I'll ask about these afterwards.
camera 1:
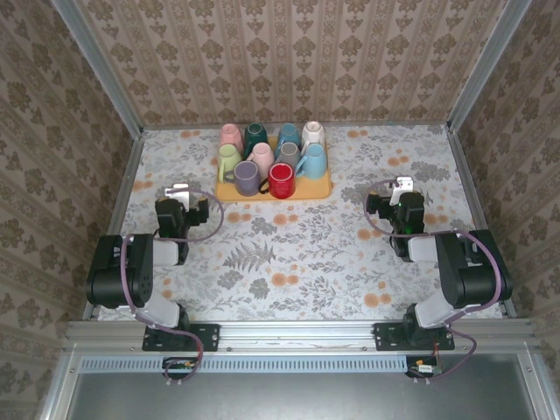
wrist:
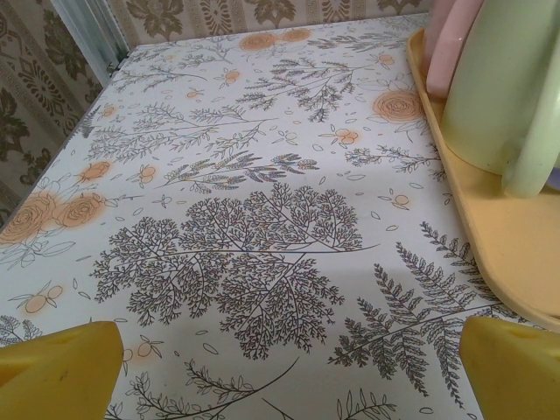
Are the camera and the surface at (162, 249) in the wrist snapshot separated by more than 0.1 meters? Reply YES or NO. YES
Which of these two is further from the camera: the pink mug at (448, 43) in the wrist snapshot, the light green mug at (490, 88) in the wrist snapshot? the pink mug
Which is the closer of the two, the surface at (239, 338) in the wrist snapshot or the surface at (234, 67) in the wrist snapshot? the surface at (239, 338) in the wrist snapshot
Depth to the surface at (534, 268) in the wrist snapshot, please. 0.159 meters
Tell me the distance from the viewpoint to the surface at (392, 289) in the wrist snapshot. 0.165 meters
